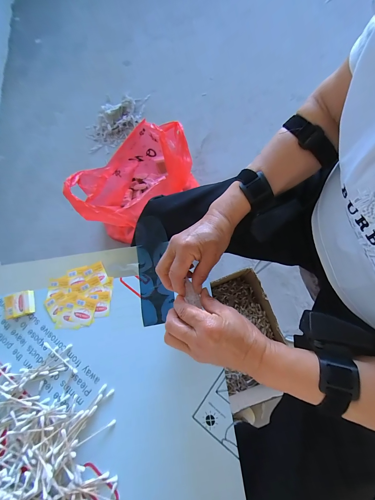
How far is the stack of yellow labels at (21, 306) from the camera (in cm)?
40.5
